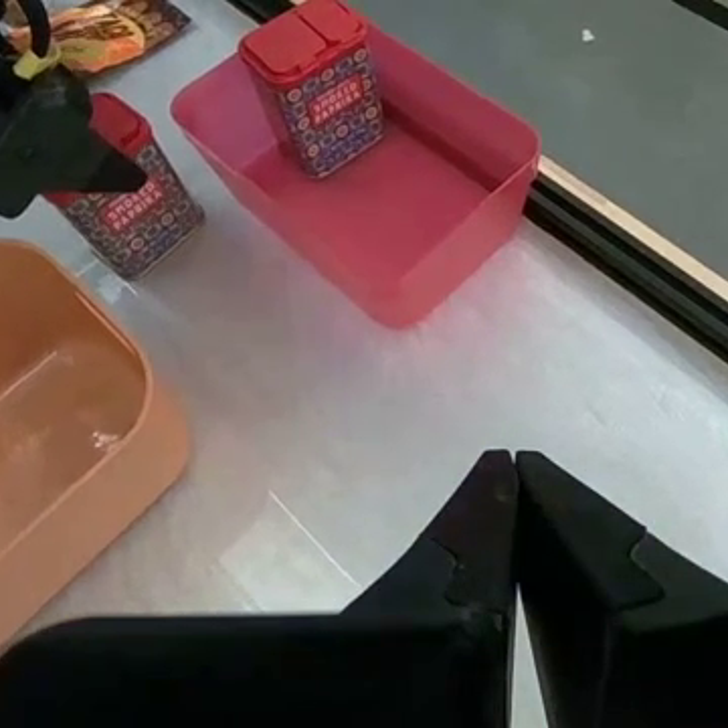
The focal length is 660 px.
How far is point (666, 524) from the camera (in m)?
0.330
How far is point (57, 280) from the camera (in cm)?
32.6
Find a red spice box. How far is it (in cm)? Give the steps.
Position in the image: (308, 57)
Endpoints: (268, 110), (371, 64)
Size in the image = sqrt((371 - 268)**2 + (110 - 64)**2) = 113 px
Physical size ~ 6.5 cm
Depth = focal length * physical size / size in the image = 660 * 6.5 / 113 = 38.0 cm
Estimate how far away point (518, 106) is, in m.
1.638
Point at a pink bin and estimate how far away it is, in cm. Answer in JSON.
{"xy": [397, 225], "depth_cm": 40.7}
